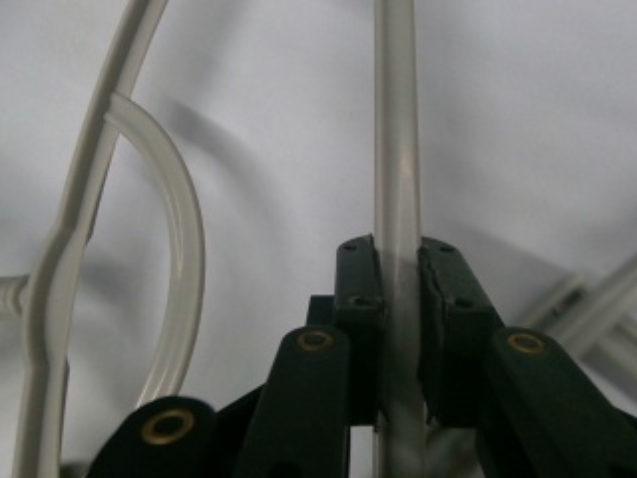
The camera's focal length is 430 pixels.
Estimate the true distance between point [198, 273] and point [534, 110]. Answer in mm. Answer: 116 mm
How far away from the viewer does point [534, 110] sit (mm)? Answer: 129 mm
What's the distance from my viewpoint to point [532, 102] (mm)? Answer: 130 mm
